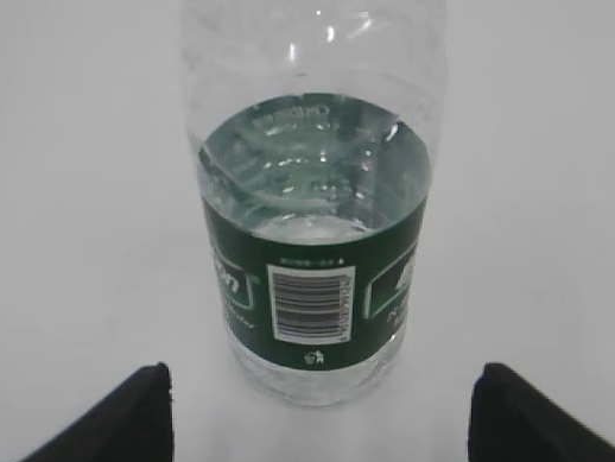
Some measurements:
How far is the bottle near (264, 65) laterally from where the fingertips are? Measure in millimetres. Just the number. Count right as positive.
-26
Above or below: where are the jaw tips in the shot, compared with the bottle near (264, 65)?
below
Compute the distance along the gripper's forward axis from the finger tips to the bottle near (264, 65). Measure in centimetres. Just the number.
26.3
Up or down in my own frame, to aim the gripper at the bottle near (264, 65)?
up
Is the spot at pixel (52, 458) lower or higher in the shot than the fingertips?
lower
